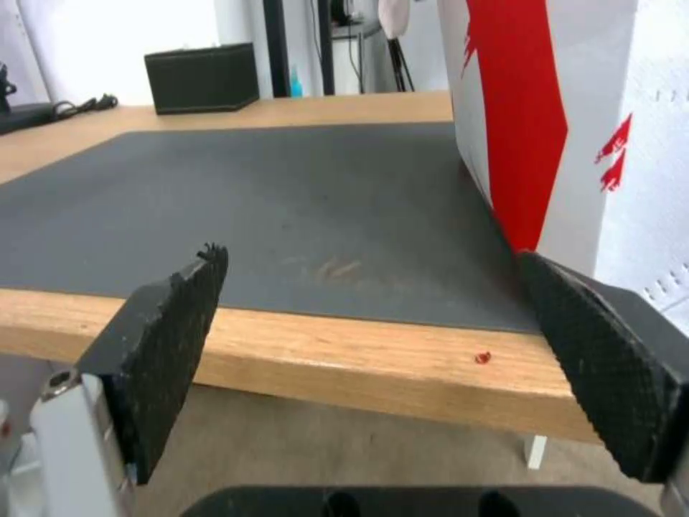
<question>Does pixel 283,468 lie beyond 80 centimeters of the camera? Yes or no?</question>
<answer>yes</answer>
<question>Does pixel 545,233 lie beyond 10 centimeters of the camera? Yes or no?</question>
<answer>yes</answer>
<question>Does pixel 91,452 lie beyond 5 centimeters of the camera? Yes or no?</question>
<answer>yes</answer>
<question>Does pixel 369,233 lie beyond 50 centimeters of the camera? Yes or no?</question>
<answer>no</answer>
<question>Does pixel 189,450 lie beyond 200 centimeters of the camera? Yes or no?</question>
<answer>no</answer>
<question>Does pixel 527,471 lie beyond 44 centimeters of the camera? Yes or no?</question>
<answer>yes</answer>
